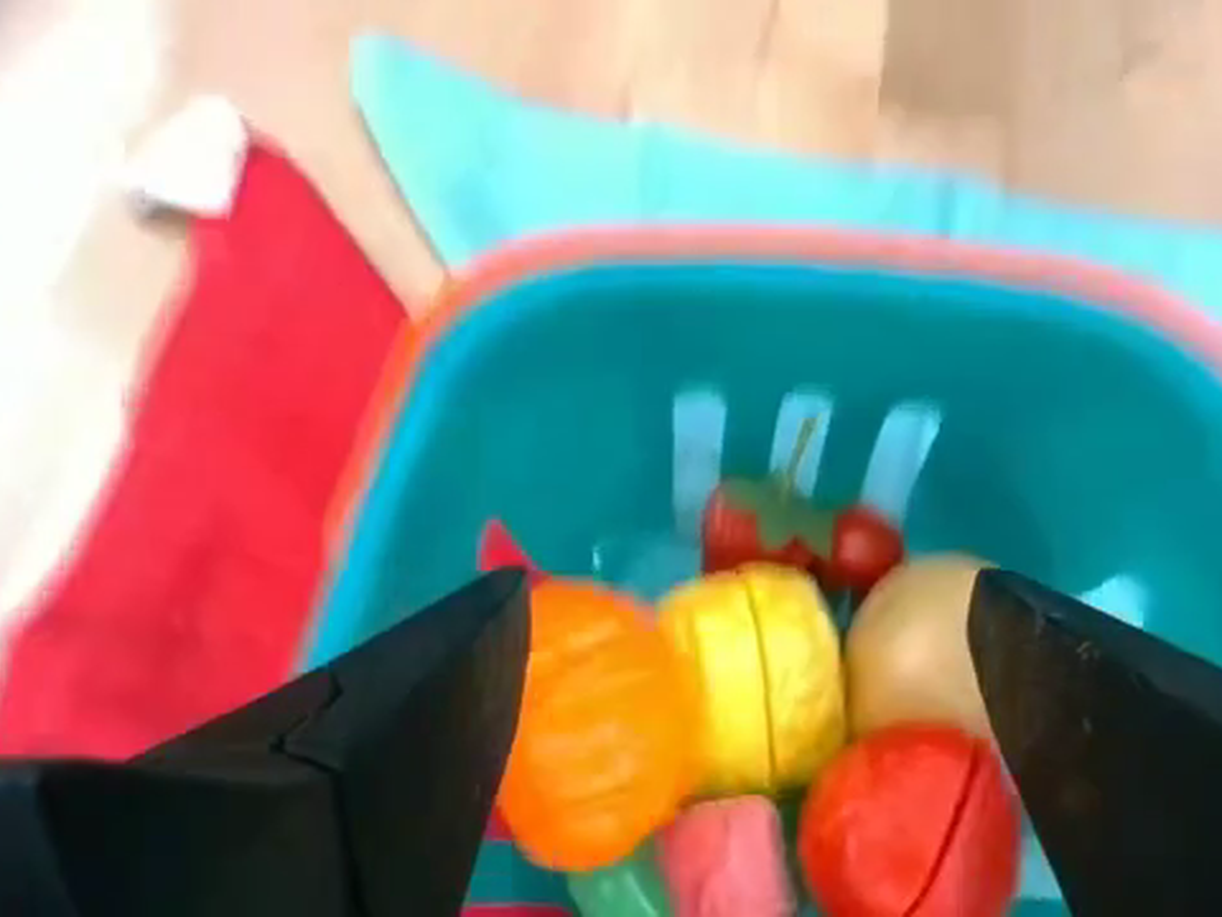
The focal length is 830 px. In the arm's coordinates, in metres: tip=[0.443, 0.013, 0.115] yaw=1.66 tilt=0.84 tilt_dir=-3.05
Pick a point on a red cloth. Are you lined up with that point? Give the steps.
Red cloth: at (161, 632)
Where the gripper would land if it went straight down: (733, 724)
Offset right in the image ~ -0.155 m
Offset up in the image ~ 0.032 m
Image right, in the arm's axes = (cos(yaw), sin(yaw)) = (cos(1.66), sin(1.66)) = (-0.089, 0.996)
Image up, in the arm's axes = (-sin(yaw), cos(yaw)) = (-0.996, -0.089)
Move = offset right * image right + offset up * image up = -0.155 * (-0.089, 0.996) + 0.032 * (-0.996, -0.089) = (-0.018, -0.157) m
New position = tip + move = (0.443, 0.013) + (-0.018, -0.157) = (0.425, -0.144) m
Distance to move = sqrt((-0.018)**2 + (-0.157)**2) = 0.158 m
Lined up (within 0.02 m)? 0.158 >= 0.02, so no
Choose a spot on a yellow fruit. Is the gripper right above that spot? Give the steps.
Yellow fruit: at (744, 622)
Where the gripper would land if it went straight down: (733, 724)
Offset right in the image ~ 0.003 m
Offset up in the image ~ 0.022 m
Image right, in the arm's axes = (cos(yaw), sin(yaw)) = (cos(1.66), sin(1.66)) = (-0.089, 0.996)
Image up, in the arm's axes = (-sin(yaw), cos(yaw)) = (-0.996, -0.089)
Move = offset right * image right + offset up * image up = 0.003 * (-0.089, 0.996) + 0.022 * (-0.996, -0.089) = (-0.022, 0.001) m
New position = tip + move = (0.443, 0.013) + (-0.022, 0.001) = (0.421, 0.014) m
Distance to move = sqrt((-0.022)**2 + 0.001**2) = 0.022 m
Lined up (within 0.02 m)? 0.022 >= 0.02, so no
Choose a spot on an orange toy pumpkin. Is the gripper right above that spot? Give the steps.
Orange toy pumpkin: at (604, 750)
Where the gripper would land if it went straight down: (733, 724)
Offset right in the image ~ -0.025 m
Offset up in the image ~ -0.010 m
Image right, in the arm's axes = (cos(yaw), sin(yaw)) = (cos(1.66), sin(1.66)) = (-0.089, 0.996)
Image up, in the arm's axes = (-sin(yaw), cos(yaw)) = (-0.996, -0.089)
Move = offset right * image right + offset up * image up = -0.025 * (-0.089, 0.996) + (-0.010) * (-0.996, -0.089) = (0.012, -0.024) m
New position = tip + move = (0.443, 0.013) + (0.012, -0.024) = (0.455, -0.011) m
Distance to move = sqrt(0.012**2 + (-0.024)**2) = 0.027 m
Lined up (within 0.02 m)? 0.027 >= 0.02, so no
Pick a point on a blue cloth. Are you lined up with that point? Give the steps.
Blue cloth: at (512, 169)
Where the gripper would land if it went straight down: (733, 724)
Offset right in the image ~ -0.073 m
Offset up in the image ~ 0.205 m
Image right, in the arm's axes = (cos(yaw), sin(yaw)) = (cos(1.66), sin(1.66)) = (-0.089, 0.996)
Image up, in the arm's axes = (-sin(yaw), cos(yaw)) = (-0.996, -0.089)
Move = offset right * image right + offset up * image up = -0.073 * (-0.089, 0.996) + 0.205 * (-0.996, -0.089) = (-0.198, -0.091) m
New position = tip + move = (0.443, 0.013) + (-0.198, -0.091) = (0.245, -0.078) m
Distance to move = sqrt((-0.198)**2 + (-0.091)**2) = 0.218 m
Lined up (within 0.02 m)? 0.218 >= 0.02, so no
